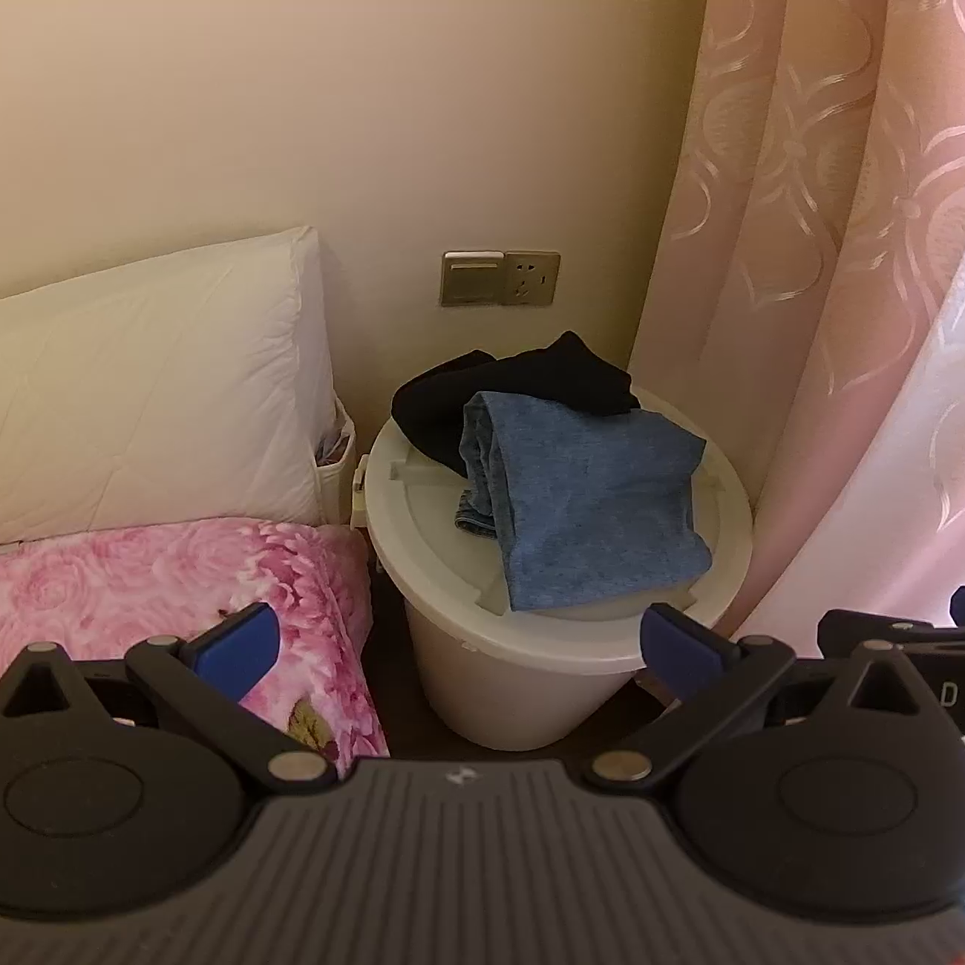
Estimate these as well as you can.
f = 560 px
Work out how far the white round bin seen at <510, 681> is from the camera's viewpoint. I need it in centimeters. Roughly 66.7 cm from the viewpoint.
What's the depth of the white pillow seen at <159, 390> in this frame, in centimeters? About 51.7 cm.
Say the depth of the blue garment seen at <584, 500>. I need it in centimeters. 56.0 cm or so.
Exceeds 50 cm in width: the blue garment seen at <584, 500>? No.
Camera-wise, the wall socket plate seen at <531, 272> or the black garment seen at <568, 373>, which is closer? The black garment is closer to the camera.
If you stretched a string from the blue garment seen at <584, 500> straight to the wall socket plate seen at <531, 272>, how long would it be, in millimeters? It's about 364 mm.
